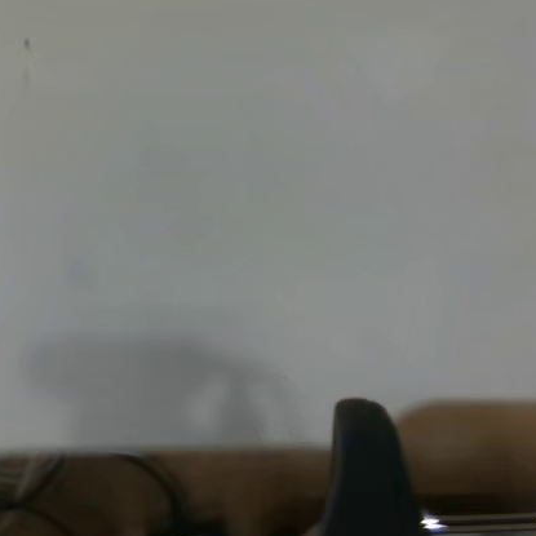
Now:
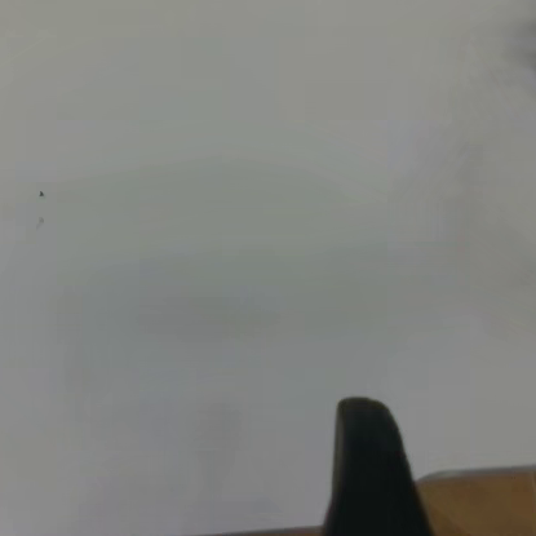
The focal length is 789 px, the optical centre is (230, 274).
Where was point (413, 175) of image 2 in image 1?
[454, 61]
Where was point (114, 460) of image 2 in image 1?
[105, 363]
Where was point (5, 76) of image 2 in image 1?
out of view
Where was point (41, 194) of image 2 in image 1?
[27, 44]
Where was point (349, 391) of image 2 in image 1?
[350, 310]
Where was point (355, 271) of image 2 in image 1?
[373, 176]
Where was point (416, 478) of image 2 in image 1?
[405, 402]
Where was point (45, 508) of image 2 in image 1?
[35, 406]
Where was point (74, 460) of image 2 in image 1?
[64, 360]
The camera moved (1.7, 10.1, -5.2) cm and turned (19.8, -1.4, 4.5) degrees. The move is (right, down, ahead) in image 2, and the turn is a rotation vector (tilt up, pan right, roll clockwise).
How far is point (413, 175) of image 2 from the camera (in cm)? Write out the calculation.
Same point in image 1: (454, 61)
Lens distortion: small
With the camera's turn undone = (454, 61) rotated by (-19.8, 1.4, -4.5) degrees = (460, 321)
Shift in y = 321 - 175 = 146 px
Pixels from centre = 321 - 274 = 47 px
Depth = (focal length × move down - pixels from centre × move ahead) / shift = (789 × 10.1 - 47 × (-5.2)) / 146 = (7968.9 - (-244.4)) / 146 = 8213.3 / 146 = 56.3 cm
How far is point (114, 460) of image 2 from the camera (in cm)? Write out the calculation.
Same point in image 1: (105, 363)
Lens distortion: small
With the camera's turn undone = (105, 363) rotated by (-19.8, 1.4, -4.5) degrees = (132, 672)
Shift in y = 672 - 460 = 212 px
Pixels from centre = 672 - 274 = 398 px
Depth = (focal length × move down - pixels from centre × move ahead) / shift = (789 × 10.1 - 398 × (-5.2)) / 212 = (7968.9 - (-2069.6)) / 212 = 10038.5 / 212 = 47.4 cm
